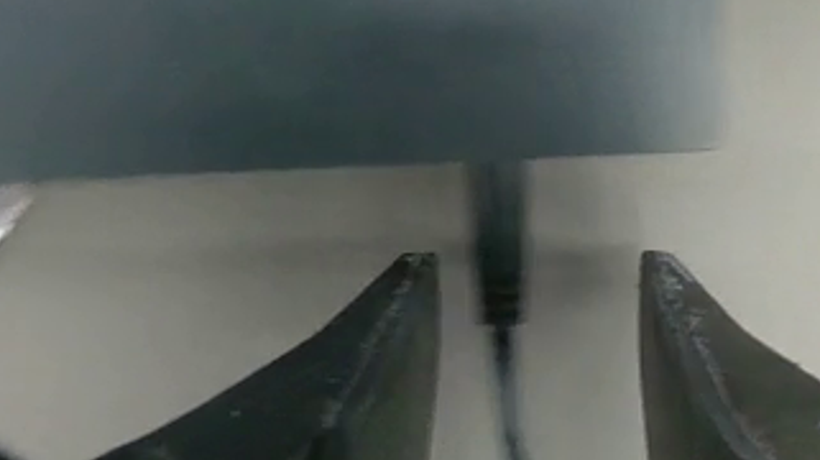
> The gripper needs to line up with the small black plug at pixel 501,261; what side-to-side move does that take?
left by 0.5 centimetres
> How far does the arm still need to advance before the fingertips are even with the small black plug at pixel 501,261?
0.5 centimetres
